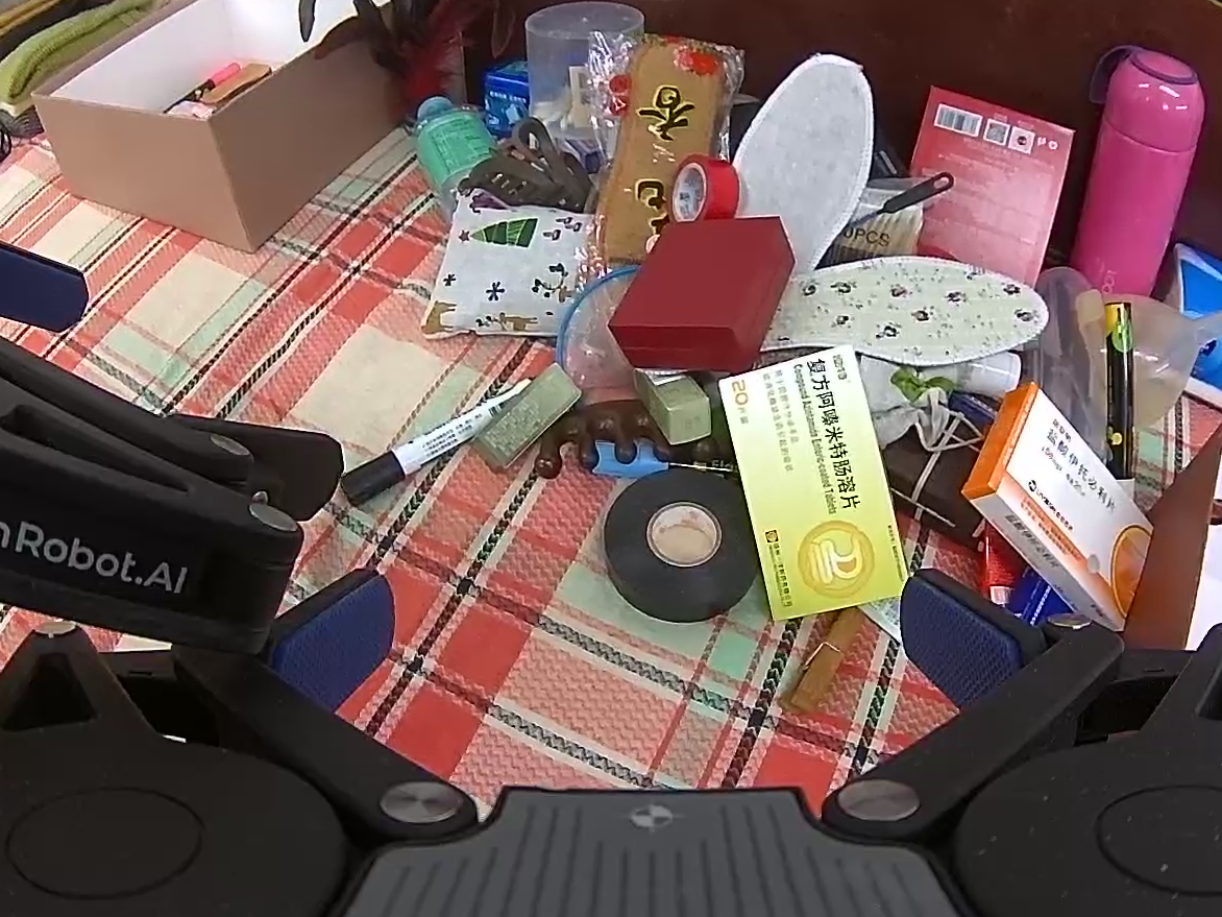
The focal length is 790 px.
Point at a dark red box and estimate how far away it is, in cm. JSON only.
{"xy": [706, 292], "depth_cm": 37.6}
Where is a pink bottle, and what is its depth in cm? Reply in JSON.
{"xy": [1137, 172], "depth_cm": 38.7}
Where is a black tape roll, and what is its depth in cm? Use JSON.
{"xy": [680, 543], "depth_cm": 38.2}
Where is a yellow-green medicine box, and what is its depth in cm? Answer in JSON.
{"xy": [808, 482], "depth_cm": 35.1}
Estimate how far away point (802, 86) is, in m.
0.399
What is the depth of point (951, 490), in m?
0.377
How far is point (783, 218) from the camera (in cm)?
41.7
